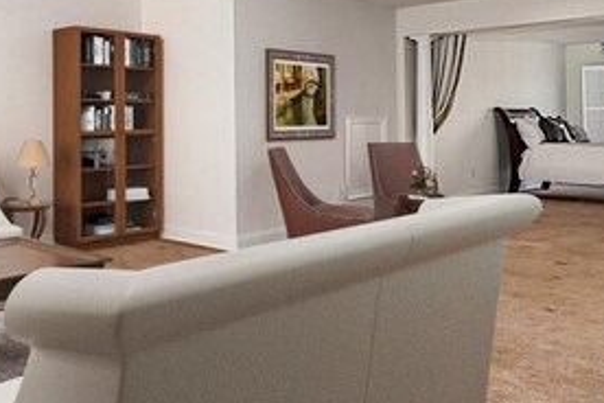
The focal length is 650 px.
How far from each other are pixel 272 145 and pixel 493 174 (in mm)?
5367

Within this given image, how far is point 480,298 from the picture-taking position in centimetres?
200

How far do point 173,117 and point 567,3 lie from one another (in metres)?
4.01

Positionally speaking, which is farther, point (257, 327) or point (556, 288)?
point (556, 288)

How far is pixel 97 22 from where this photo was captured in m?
5.67

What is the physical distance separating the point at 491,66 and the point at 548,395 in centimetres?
786

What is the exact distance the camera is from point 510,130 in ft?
33.7

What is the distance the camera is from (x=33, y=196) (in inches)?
203

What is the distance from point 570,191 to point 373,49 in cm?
464

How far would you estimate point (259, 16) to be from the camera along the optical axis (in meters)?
5.80

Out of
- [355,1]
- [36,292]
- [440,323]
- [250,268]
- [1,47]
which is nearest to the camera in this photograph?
[36,292]

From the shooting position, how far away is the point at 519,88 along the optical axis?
11007 mm

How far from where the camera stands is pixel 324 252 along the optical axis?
1266mm

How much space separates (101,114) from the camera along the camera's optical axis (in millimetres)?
5581

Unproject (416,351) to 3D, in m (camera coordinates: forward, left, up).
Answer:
(1.74, -0.25, -0.35)

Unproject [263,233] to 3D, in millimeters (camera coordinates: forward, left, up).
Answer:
(6064, 382, -274)

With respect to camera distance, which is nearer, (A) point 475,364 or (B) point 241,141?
(A) point 475,364

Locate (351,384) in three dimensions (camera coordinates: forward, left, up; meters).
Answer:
(1.51, -0.09, -0.38)

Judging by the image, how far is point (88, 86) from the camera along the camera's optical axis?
559 cm

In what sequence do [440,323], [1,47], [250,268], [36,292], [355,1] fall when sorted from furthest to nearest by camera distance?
[355,1], [1,47], [440,323], [250,268], [36,292]

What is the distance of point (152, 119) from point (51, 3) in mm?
1453

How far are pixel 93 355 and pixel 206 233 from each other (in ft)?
16.5

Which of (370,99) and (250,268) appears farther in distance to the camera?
(370,99)
